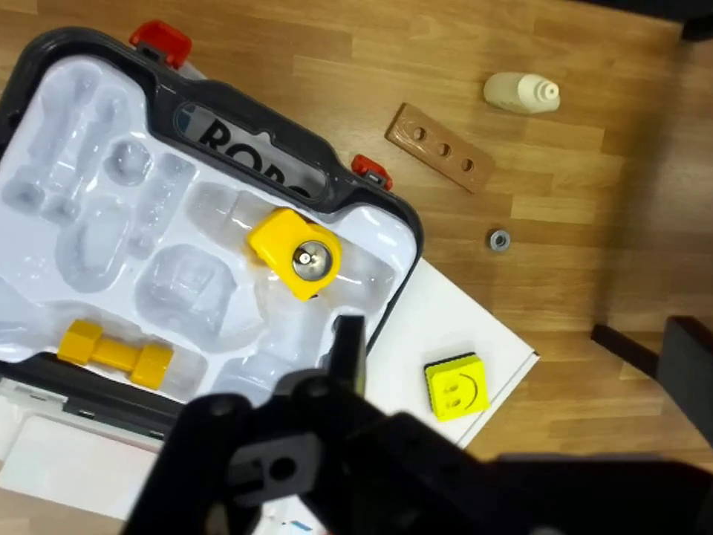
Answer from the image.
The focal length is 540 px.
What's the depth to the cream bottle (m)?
0.505 m
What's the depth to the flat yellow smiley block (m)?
0.485 m
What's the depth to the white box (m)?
0.351 m
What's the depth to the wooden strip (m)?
0.567 m
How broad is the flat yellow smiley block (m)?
0.054 m
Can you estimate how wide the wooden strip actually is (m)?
0.042 m
